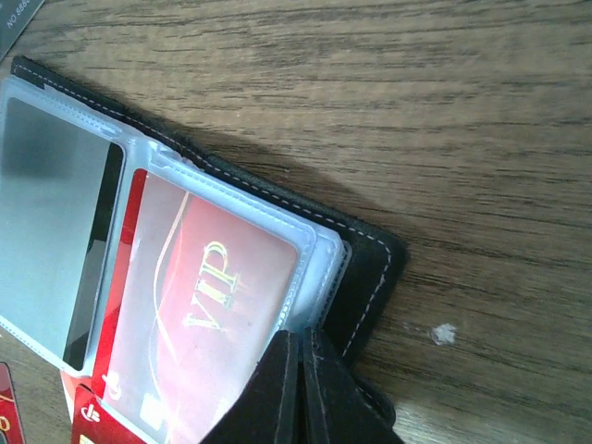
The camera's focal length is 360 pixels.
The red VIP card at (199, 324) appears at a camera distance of 0.102 m.
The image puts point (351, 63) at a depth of 0.088 m.
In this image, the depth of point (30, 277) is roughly 0.128 m.
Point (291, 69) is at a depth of 0.095 m.
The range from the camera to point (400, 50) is 0.083 m.
